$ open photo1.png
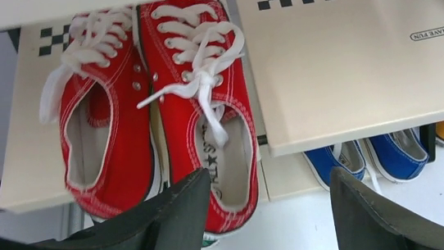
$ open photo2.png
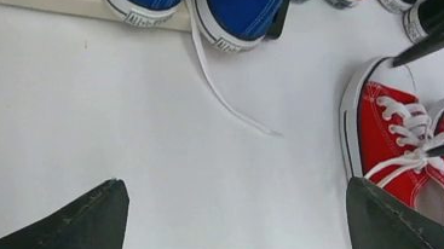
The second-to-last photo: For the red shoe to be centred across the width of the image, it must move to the right.
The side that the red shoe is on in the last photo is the right.
